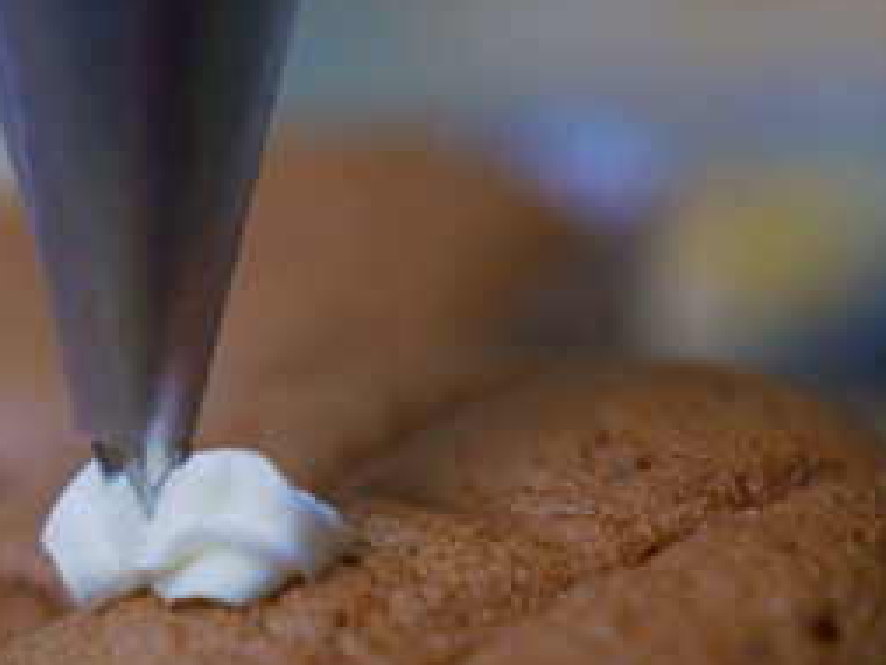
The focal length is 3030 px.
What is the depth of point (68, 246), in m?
0.16
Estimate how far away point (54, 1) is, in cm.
14.8
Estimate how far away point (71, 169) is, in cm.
15.4
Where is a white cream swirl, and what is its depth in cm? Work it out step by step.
Location: (190, 533)
Endpoints: (43, 540), (344, 526)
Apparent size = sqrt((344 - 43)**2 + (540 - 526)**2) = 301 px
Physical size ~ 1.6 cm
Depth = focal length * physical size / apparent size = 3030 * 1.6 / 301 = 16.1 cm
